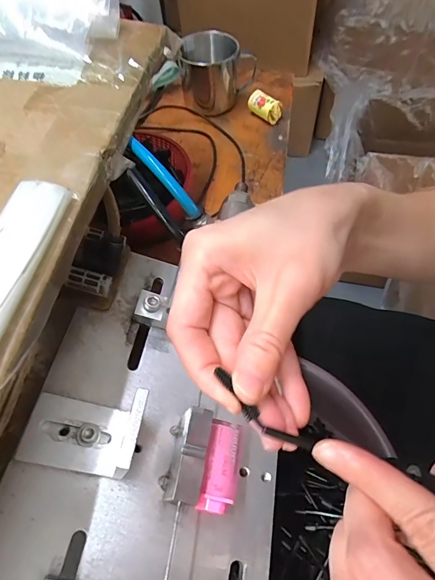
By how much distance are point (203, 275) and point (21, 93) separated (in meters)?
0.201

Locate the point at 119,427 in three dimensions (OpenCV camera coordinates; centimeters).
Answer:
(-5.9, 8.3, 22.4)

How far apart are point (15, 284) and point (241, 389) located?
0.107 meters

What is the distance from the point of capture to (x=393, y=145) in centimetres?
111.9

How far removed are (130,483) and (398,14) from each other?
5.102ft

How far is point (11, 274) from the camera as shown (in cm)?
16.2

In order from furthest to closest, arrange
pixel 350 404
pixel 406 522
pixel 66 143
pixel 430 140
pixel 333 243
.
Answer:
pixel 430 140, pixel 350 404, pixel 66 143, pixel 333 243, pixel 406 522

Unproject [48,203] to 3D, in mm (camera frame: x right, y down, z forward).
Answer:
(-84, -43, 185)

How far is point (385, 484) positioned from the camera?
5.24 inches

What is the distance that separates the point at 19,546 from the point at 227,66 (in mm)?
488

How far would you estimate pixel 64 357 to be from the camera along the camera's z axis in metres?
0.242

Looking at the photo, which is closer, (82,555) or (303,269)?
(303,269)

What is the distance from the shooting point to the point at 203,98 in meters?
0.465

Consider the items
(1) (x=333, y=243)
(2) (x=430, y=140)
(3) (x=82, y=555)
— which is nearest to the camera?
(1) (x=333, y=243)

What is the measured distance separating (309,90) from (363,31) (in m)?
0.224

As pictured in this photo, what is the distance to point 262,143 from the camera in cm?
43.6

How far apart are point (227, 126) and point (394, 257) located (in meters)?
0.308

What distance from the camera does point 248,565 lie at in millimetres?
212

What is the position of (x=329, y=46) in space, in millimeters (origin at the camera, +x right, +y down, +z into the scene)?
(397, -861, 1313)

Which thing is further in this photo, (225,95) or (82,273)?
(225,95)

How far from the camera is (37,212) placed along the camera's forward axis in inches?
7.14

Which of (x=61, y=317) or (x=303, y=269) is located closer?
(x=303, y=269)

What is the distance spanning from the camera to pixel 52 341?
265 mm
